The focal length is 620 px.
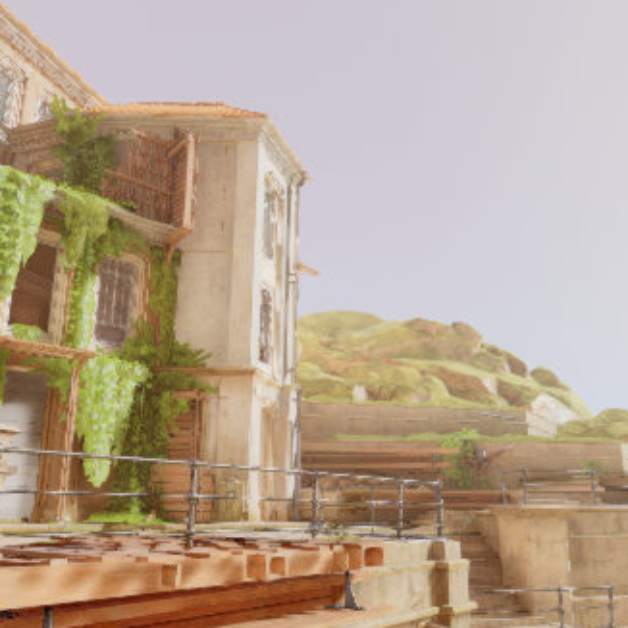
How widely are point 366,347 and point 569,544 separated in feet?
75.8

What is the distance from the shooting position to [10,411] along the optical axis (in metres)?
16.3

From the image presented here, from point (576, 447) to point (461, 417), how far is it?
4553mm

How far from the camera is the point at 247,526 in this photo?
16.3 meters

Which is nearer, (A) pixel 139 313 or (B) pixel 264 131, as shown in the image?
(A) pixel 139 313

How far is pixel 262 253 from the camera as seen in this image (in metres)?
21.4

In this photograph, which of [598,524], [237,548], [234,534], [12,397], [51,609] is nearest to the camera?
[51,609]

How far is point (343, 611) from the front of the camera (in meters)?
6.80

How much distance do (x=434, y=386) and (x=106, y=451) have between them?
19.0 meters

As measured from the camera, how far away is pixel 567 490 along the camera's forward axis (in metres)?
20.4

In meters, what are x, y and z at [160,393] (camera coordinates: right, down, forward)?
(-4.49, 2.44, 18.39)

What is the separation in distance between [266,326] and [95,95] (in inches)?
495

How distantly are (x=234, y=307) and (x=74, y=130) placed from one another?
25.9 ft

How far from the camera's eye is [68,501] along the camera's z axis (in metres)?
16.3

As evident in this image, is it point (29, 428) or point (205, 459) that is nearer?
point (29, 428)

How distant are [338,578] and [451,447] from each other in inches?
637

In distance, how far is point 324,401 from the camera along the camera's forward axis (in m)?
24.6

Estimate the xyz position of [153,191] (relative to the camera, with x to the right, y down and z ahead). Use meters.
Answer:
(-5.15, -3.85, 20.83)

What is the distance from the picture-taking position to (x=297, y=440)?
20594mm

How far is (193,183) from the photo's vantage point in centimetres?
1961

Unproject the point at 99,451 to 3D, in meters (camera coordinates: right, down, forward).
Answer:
(-5.82, 3.83, 16.90)

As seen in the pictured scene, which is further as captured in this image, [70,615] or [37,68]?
[37,68]

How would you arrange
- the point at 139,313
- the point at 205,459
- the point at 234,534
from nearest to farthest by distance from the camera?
the point at 234,534, the point at 205,459, the point at 139,313
